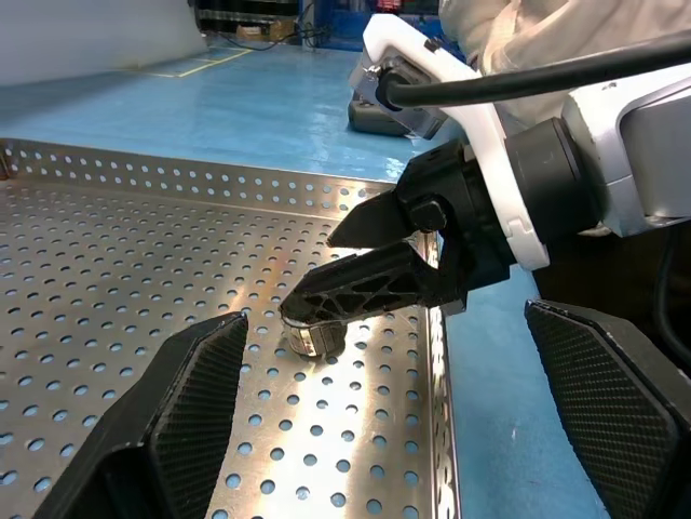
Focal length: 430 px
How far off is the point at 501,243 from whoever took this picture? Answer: 15.6cm
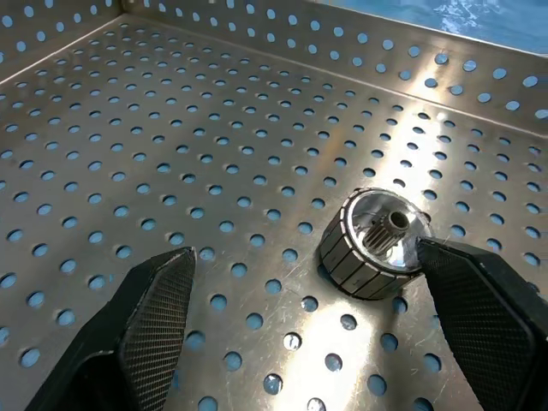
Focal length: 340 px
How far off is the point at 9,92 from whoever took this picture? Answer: 19.8cm
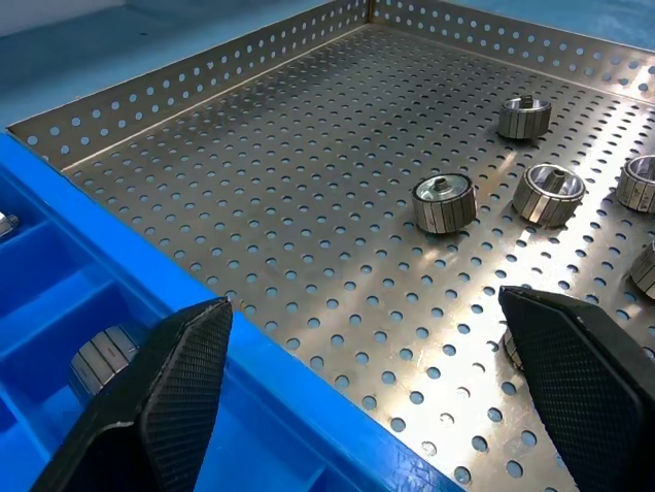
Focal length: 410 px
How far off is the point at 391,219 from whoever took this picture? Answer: 25.7cm
